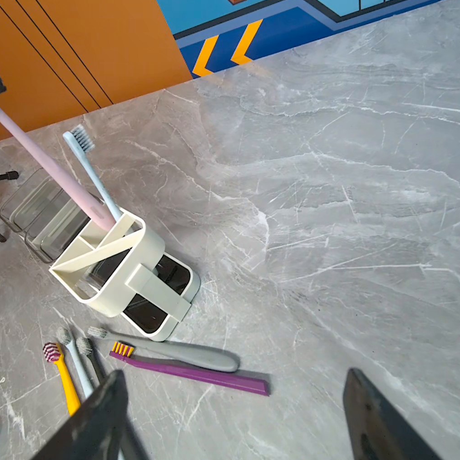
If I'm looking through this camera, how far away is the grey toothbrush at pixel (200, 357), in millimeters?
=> It's about 302 millimeters away.
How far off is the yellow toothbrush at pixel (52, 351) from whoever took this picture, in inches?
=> 13.8 inches from the camera.
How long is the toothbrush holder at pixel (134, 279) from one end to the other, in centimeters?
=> It's about 13.0 centimeters long.
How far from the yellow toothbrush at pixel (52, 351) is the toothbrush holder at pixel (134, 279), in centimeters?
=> ~18.0 centimeters
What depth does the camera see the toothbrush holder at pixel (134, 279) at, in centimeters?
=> I'd estimate 26.3 centimeters.
